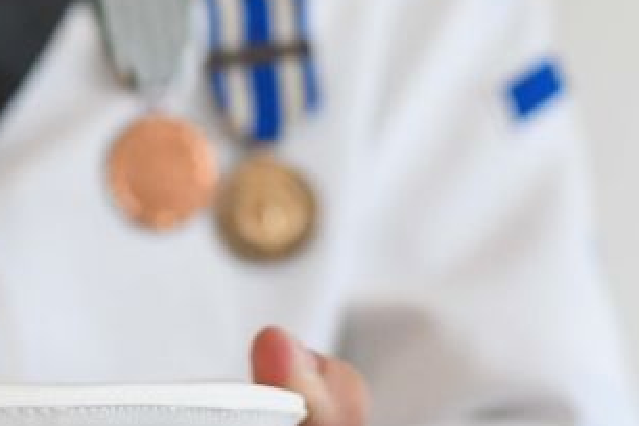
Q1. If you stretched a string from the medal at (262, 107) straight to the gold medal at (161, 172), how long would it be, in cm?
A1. ~4.0 cm

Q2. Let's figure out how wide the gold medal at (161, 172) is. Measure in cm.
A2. ~3.5 cm

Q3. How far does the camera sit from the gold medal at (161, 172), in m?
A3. ~0.792 m

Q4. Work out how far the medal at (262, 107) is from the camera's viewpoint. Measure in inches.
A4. ~31.6 in

